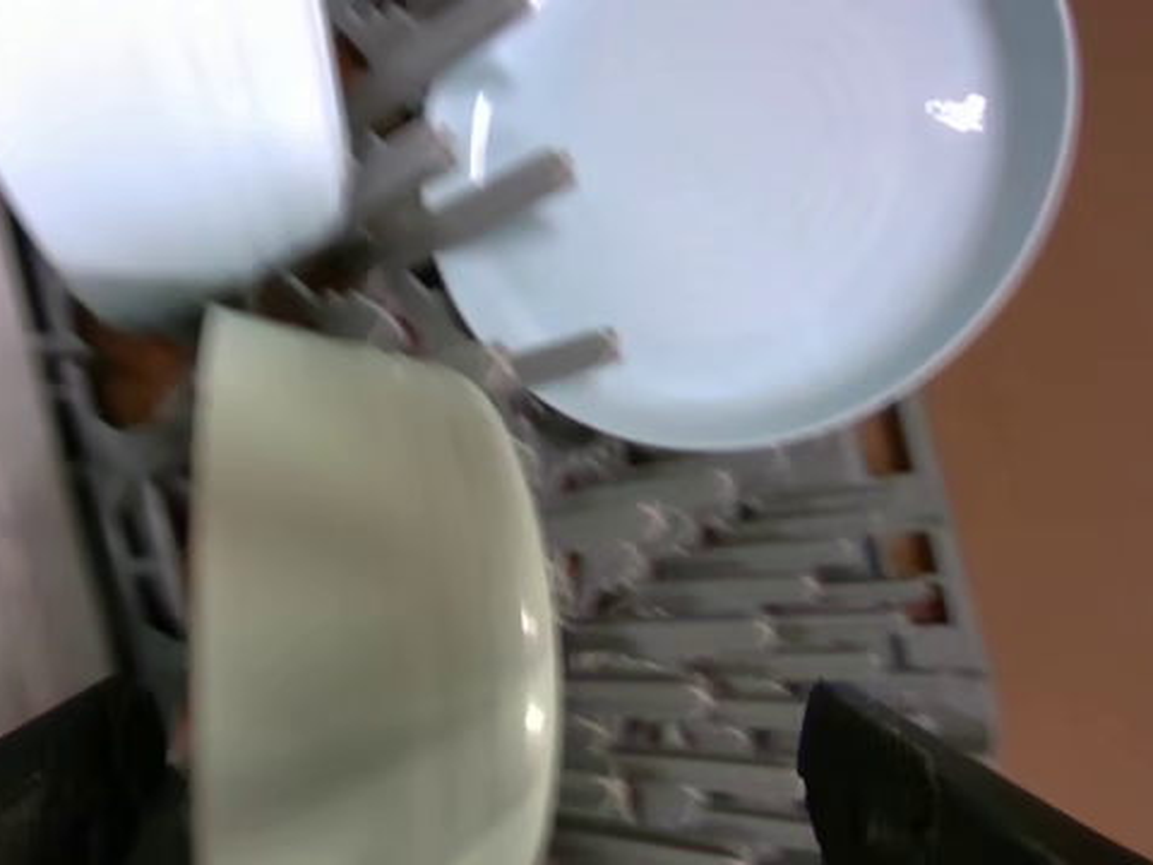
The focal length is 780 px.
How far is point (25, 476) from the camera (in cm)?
9.6
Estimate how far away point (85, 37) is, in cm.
10.0
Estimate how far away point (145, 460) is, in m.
0.19
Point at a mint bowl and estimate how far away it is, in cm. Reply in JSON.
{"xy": [361, 601], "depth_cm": 10.2}
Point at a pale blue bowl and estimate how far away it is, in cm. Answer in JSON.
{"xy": [772, 205], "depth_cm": 24.7}
